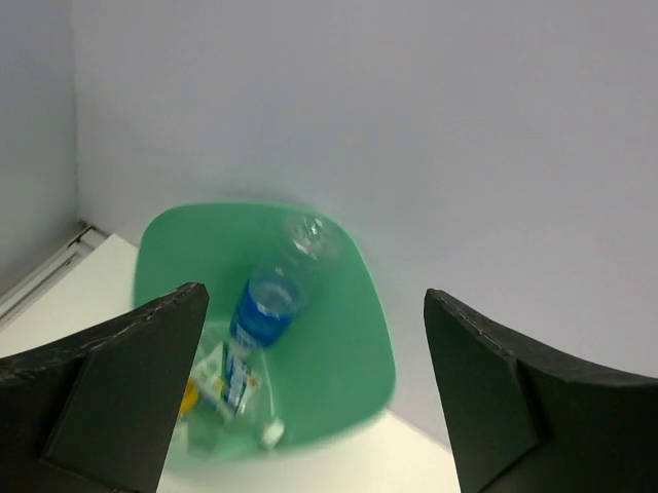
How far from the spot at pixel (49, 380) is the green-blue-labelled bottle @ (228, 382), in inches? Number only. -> 16.4
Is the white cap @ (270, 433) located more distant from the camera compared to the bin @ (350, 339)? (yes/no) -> Yes
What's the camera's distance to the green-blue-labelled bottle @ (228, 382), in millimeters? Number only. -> 461
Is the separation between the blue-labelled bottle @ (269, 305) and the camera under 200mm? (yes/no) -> No
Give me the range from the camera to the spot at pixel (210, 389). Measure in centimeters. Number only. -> 44.9
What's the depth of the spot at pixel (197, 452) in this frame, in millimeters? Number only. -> 459
